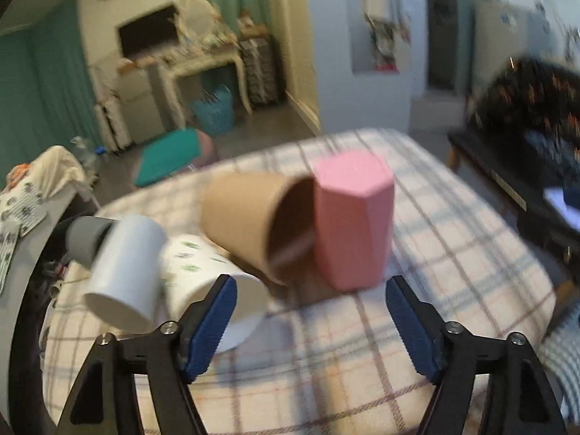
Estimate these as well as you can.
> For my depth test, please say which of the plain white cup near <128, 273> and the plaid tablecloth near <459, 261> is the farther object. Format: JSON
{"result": "plaid tablecloth"}
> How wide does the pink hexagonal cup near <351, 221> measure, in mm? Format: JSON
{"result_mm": 52}
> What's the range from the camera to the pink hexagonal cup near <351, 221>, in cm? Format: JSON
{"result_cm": 15.0}
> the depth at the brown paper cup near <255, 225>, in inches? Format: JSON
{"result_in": 6.1}
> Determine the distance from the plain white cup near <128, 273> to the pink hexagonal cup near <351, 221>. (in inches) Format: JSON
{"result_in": 6.9}
